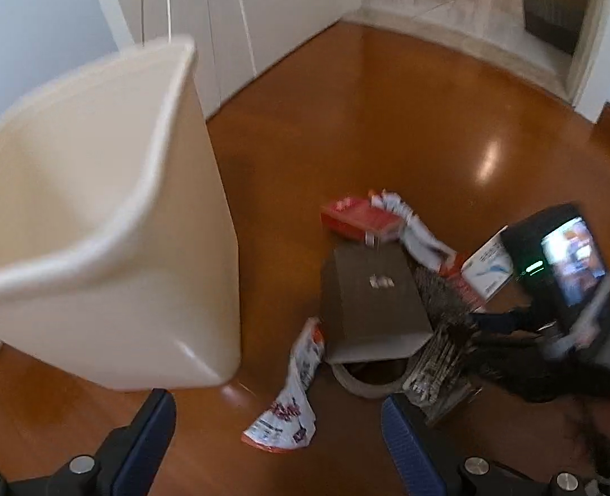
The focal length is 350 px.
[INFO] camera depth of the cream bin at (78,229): 35.3 centimeters
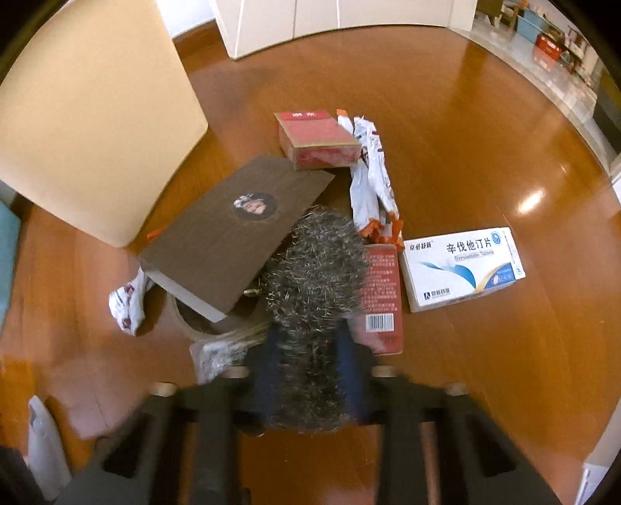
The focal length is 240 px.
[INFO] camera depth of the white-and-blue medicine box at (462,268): 18.0 centimeters
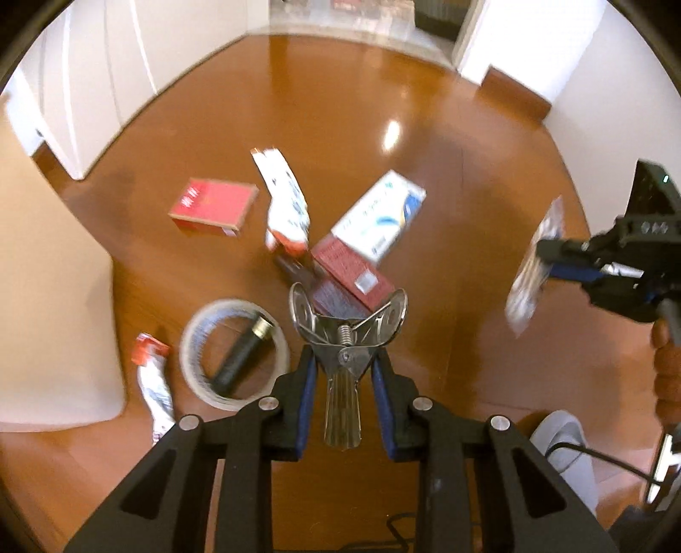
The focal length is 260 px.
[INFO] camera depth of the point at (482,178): 34.3 centimeters
